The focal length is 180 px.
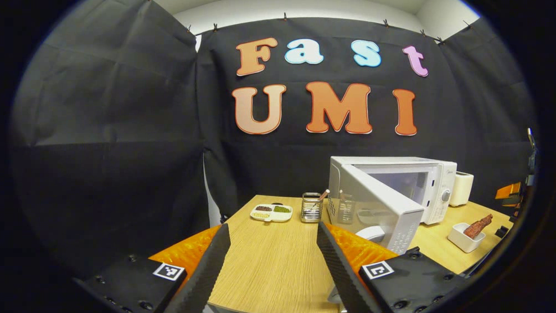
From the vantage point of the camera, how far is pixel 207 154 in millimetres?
1081

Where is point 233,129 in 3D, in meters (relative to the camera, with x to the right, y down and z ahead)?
(-0.270, -0.183, 1.039)

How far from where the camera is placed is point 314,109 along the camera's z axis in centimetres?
92.1

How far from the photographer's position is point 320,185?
0.973 meters

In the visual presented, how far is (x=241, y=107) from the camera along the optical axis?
1.008 metres

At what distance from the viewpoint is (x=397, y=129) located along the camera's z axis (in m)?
0.856

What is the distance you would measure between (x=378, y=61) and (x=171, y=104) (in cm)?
128.6

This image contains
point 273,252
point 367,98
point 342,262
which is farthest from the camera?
point 367,98

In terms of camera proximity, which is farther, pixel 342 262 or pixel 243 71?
pixel 243 71

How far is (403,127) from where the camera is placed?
2.784ft

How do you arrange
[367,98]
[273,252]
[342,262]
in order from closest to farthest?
[342,262]
[273,252]
[367,98]

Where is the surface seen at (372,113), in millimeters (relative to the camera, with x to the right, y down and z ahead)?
(535, -266, 873)

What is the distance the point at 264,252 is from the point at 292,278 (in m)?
0.133

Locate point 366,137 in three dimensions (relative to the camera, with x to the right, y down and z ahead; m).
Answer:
(0.492, -0.113, 0.888)

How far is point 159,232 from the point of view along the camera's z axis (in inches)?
26.33

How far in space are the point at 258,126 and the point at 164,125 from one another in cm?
52.2

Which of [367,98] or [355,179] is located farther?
[367,98]

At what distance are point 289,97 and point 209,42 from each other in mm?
837

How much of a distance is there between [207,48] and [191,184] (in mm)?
1107

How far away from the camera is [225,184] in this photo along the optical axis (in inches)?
44.26

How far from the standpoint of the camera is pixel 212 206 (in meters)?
1.119

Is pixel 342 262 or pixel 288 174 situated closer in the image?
pixel 342 262

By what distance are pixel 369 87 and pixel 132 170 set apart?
1296 mm
